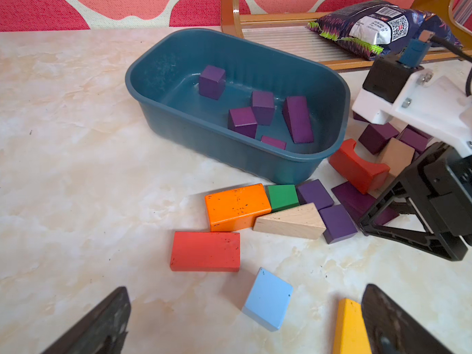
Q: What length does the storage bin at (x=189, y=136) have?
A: 0.240 metres
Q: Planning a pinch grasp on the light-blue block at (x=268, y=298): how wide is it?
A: 0.029 metres
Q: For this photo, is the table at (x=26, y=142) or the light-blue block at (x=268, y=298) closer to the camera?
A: the light-blue block
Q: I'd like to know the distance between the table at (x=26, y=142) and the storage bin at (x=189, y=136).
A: 0.192 metres
